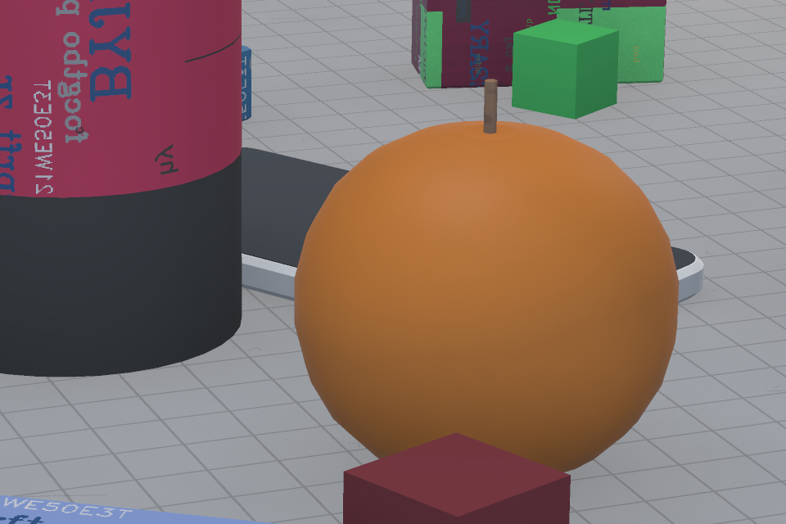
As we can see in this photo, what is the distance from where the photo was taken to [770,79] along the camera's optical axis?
3.071 ft

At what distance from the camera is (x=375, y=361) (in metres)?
0.607

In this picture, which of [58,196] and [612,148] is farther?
[612,148]

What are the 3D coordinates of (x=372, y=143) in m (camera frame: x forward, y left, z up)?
(0.868, 0.005, 0.032)

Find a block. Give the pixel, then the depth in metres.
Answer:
[565,68], 0.890 metres

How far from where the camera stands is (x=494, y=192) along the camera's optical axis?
60.5 cm

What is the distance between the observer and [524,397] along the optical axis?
603mm

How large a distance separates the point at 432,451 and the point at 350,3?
1.500 ft

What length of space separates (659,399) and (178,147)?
0.114m

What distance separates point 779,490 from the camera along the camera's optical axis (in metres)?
0.636

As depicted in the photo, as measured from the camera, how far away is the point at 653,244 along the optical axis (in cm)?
61.9

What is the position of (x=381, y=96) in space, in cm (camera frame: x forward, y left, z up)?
(91.4, 0.3, 4.7)

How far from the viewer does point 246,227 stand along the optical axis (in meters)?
0.768

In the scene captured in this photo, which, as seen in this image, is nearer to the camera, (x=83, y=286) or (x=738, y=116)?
(x=83, y=286)

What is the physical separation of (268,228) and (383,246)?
164 mm

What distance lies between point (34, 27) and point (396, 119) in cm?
23.4

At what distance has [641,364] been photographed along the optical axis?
61.4 cm

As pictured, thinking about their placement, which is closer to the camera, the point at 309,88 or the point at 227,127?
the point at 227,127
